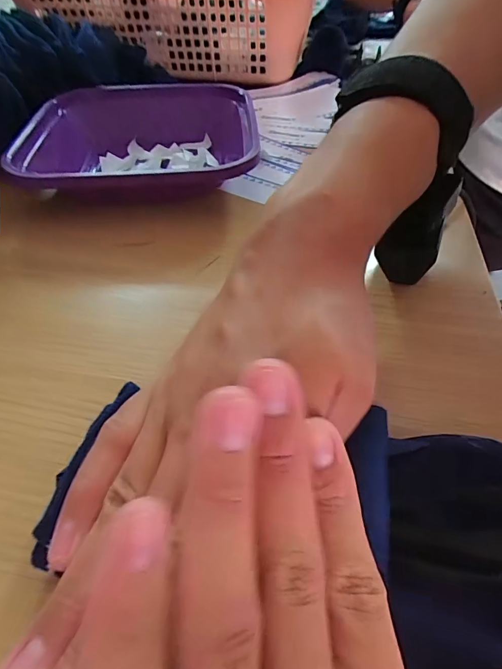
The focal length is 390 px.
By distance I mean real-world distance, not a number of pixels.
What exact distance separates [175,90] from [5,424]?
352mm

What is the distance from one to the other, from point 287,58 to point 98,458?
544 millimetres

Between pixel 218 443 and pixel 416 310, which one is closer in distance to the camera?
pixel 218 443

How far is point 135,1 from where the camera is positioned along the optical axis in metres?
0.429

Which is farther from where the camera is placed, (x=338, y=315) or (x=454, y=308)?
(x=454, y=308)

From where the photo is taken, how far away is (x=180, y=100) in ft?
1.258

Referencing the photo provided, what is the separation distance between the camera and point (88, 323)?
22.1cm

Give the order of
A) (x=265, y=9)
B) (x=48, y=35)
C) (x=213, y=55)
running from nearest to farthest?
(x=48, y=35) → (x=265, y=9) → (x=213, y=55)

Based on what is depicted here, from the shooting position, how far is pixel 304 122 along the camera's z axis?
42.9 cm

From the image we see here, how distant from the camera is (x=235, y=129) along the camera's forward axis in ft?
1.227

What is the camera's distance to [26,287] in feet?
0.787

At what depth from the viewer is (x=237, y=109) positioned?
375 millimetres

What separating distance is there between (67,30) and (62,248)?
0.271 meters

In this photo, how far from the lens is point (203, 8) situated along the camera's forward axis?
16.82 inches

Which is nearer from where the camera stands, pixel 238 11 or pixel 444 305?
pixel 444 305

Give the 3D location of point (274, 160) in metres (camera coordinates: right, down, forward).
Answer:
(0.023, -0.165, 0.370)

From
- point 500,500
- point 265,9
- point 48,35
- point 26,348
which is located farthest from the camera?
point 265,9

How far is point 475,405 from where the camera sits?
18.3 cm

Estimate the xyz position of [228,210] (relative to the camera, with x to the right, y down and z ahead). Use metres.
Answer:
(-0.018, -0.097, 0.305)

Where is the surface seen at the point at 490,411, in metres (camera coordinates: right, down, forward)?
(0.110, 0.035, 0.181)

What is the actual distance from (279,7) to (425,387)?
0.445 metres

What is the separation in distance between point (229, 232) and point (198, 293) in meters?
0.071
